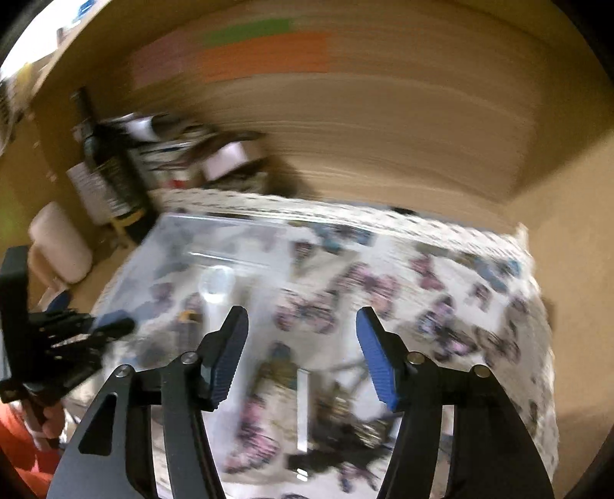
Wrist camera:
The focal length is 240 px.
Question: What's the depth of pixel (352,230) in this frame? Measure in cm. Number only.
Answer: 31.1

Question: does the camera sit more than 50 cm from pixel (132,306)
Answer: no

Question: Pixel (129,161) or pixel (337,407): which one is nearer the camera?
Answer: pixel (337,407)

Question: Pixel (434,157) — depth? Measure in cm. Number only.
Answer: 28.8

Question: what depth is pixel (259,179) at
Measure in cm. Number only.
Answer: 34.0

